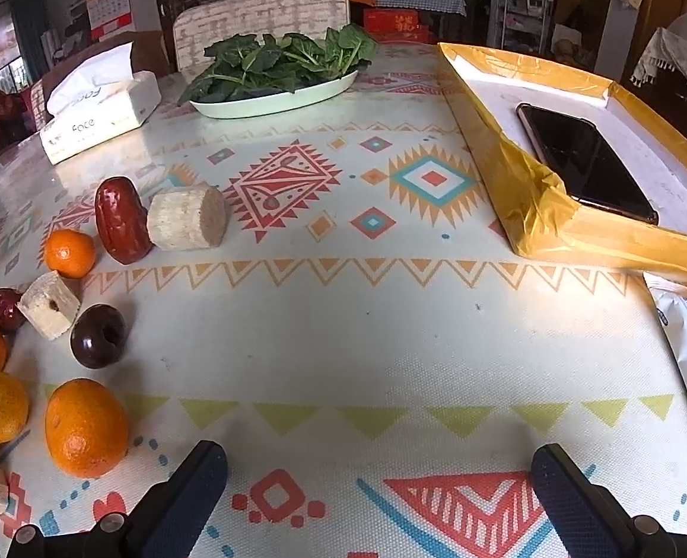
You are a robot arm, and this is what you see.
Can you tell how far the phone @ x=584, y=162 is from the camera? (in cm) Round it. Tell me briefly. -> Maybe 21cm.
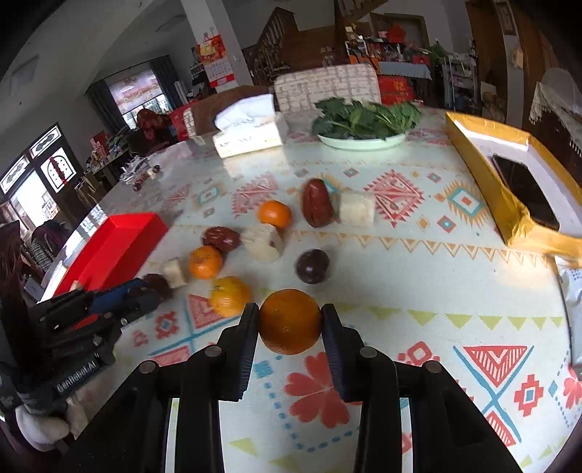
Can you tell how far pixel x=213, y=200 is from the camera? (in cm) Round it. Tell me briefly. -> Maybe 32cm.
